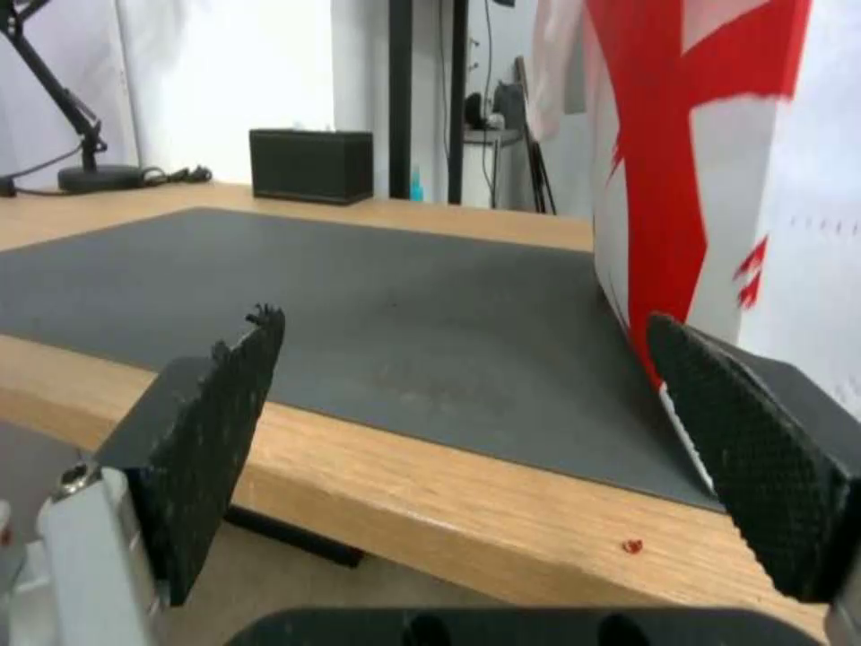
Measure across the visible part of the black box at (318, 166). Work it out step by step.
Real size ≈ 22.8 cm
Opposite edges: (251, 164), (372, 168)
Apparent size = sqrt((372 - 251)^2 + (168 - 164)^2) = 121 px
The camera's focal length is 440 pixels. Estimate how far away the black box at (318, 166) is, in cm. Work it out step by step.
Distance = focal length * real size / apparent size = 440 * 22.8 / 121 = 82.9 cm
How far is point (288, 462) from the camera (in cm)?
23.8
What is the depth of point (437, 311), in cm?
39.9
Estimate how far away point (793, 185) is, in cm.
18.4
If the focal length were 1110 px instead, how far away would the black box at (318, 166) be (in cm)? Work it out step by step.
Distance = focal length * real size / apparent size = 1110 * 22.8 / 121 = 209.2 cm
